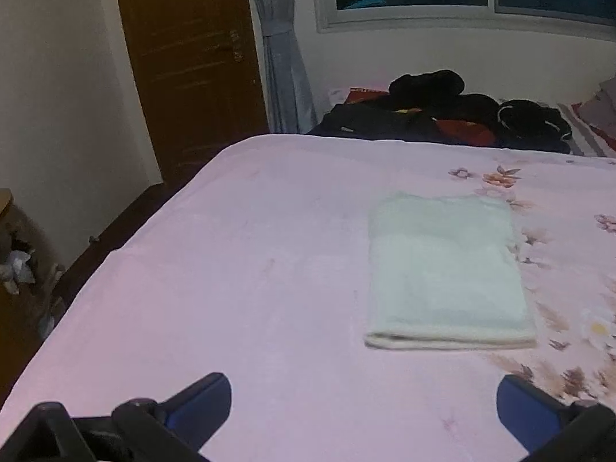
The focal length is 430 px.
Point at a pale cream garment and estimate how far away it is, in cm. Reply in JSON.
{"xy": [449, 274], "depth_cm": 49.2}
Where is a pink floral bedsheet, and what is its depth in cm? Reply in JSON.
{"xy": [274, 255], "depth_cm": 57.8}
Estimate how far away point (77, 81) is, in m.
1.852
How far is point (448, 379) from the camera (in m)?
0.412
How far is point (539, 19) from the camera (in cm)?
180.8
